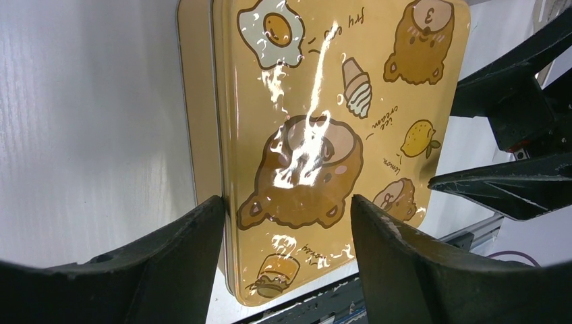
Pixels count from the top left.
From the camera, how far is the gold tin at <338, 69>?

15.1 centimeters

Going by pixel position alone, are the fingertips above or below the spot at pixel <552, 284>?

above

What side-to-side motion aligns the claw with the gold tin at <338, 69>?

2.7 centimeters right

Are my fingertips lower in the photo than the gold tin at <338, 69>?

yes

